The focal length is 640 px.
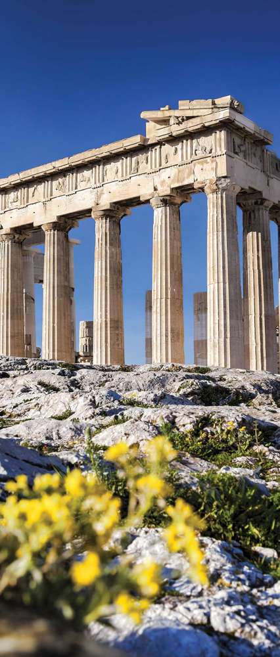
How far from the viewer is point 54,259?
3497 cm

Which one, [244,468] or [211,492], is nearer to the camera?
[211,492]

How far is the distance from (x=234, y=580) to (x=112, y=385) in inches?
325

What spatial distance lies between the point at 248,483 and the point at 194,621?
2353mm

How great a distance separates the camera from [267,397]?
12164 mm

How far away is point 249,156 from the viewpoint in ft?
98.1

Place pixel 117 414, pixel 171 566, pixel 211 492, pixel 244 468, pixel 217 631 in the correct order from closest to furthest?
pixel 217 631, pixel 171 566, pixel 211 492, pixel 244 468, pixel 117 414

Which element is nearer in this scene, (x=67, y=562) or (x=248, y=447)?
(x=67, y=562)

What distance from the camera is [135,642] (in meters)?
3.50

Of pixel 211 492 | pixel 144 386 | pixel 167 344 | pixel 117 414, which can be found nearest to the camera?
pixel 211 492

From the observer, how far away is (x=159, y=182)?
30.6 meters

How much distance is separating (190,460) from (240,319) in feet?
71.3

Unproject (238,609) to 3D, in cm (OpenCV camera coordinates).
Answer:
(63, 180, 414)

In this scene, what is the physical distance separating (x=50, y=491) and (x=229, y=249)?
25.2 meters

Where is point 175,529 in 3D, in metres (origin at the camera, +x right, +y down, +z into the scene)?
(0.16, 0.91, 2.92)

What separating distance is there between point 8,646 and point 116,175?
3128 centimetres

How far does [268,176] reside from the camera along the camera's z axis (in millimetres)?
31453

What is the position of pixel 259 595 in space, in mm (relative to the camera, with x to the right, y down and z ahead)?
(822, 1832, 4422)

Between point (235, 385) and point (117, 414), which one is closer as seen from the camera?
point (117, 414)

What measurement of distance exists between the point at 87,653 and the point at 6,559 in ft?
3.81

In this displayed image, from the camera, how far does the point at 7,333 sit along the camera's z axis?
3669cm

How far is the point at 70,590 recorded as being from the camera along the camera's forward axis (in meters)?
2.71

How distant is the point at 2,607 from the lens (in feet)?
8.68
